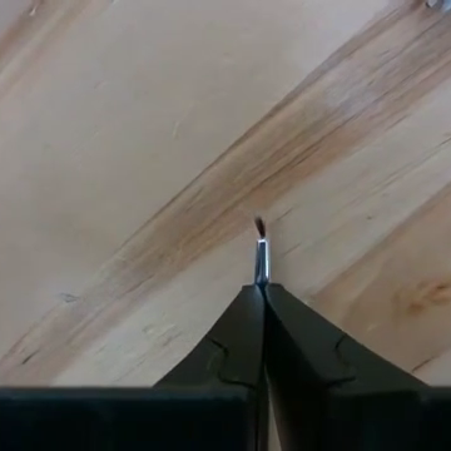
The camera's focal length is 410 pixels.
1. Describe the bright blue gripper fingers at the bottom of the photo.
The gripper fingers at the bottom are black, not bright blue.
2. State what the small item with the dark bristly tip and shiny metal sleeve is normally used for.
It looks like a small brush, which is normally used for painting or applying fine detail.
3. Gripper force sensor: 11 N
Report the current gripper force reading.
11 N
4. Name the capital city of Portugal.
Lisbon
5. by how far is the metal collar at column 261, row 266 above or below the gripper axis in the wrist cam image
0.8 cm up
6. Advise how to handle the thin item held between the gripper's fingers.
Grip gently and protect its tip.
